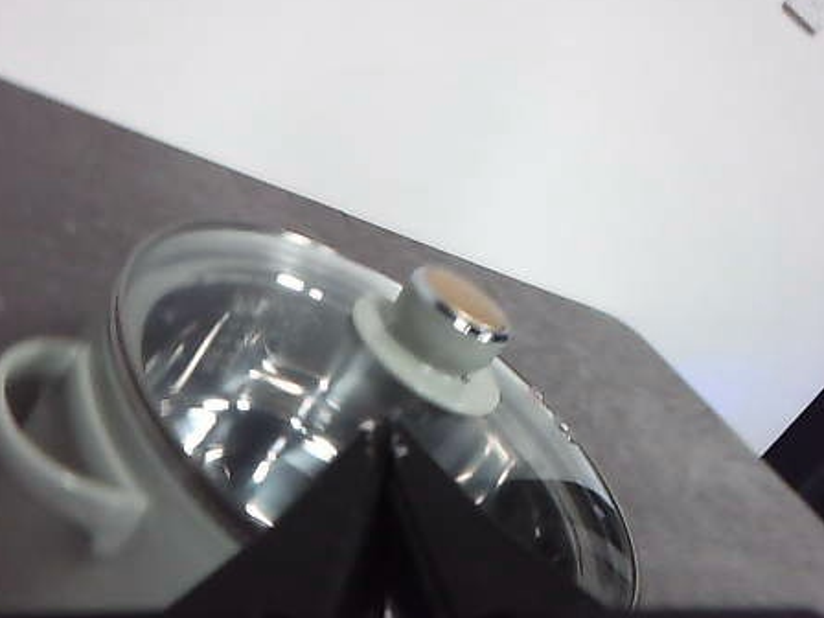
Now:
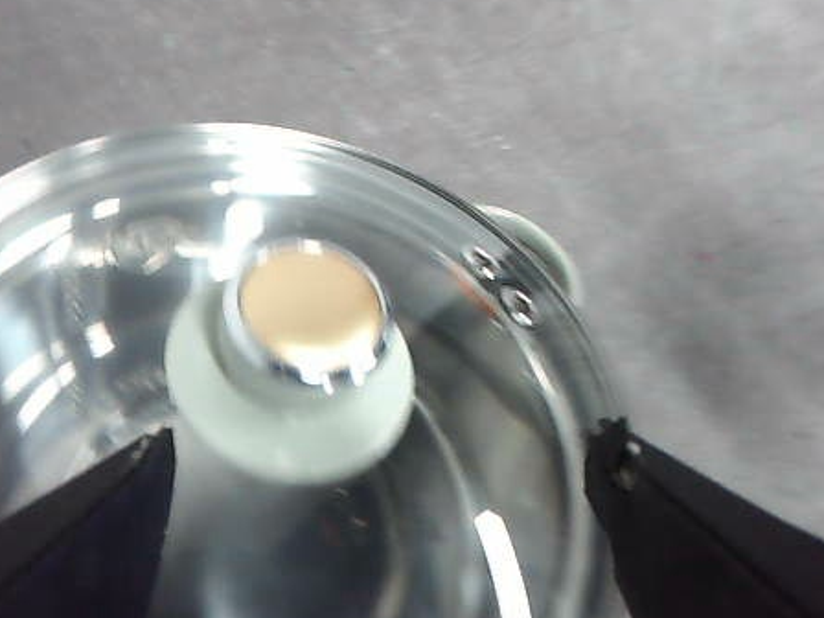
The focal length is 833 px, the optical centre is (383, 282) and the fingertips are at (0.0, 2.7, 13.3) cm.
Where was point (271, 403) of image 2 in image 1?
[419, 354]
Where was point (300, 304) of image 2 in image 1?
[460, 294]
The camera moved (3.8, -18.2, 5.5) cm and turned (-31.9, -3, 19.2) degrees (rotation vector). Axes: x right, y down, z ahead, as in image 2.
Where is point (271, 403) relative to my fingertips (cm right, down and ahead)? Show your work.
In image 1: (419, 354)
Lens distortion: small
Without the rotation = (419, 354) rotated by (31.9, 3, -19.2) degrees = (409, -160)
Shift in y = -160 - 403 = -563 px
Pixels from centre = -160 - 282 = -442 px
Depth = (focal length * move down - pixels from centre * move ahead) / shift = (833 * (-18.2) - (-442) * 5.5) / (-563) = (-15160.6 - (-2431)) / (-563) = -12729.6 / (-563) = 22.6 cm
Right of the camera = (x - centre x) * depth / focal length = (271 - 383) * 22.6 / 833 = -3.0 cm
Down from the camera = (y - centre y) * depth / focal length = (403 - 282) * 22.6 / 833 = 3.3 cm
Offset = (right, down, depth) - fingertips = (-3.0, 3.3, 22.6) - (0.0, 2.7, 13.3) = (-3.0, 0.6, 9.3) cm
Would the fingertips close on that exact spot? no
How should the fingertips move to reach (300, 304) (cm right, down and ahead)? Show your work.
In image 1: (460, 294)
Lens distortion: small
Without the rotation = (460, 294) rotated by (31.9, 3, -19.2) degrees = (433, -254)
Shift in y = -254 - 304 = -558 px
Pixels from centre = -254 - 282 = -536 px
Depth = (focal length * move down - pixels from centre * move ahead) / shift = (833 * (-18.2) - (-536) * 5.5) / (-558) = (-15160.6 - (-2948)) / (-558) = -12212.6 / (-558) = 21.9 cm
Right of the camera = (x - centre x) * depth / focal length = (300 - 383) * 21.9 / 833 = -2.2 cm
Down from the camera = (y - centre y) * depth / focal length = (304 - 282) * 21.9 / 833 = 0.6 cm
Offset = (right, down, depth) - fingertips = (-2.2, 0.6, 21.9) - (0.0, 2.7, 13.3) = (-2.2, -2.1, 8.6) cm
Would the fingertips close on that exact spot? no
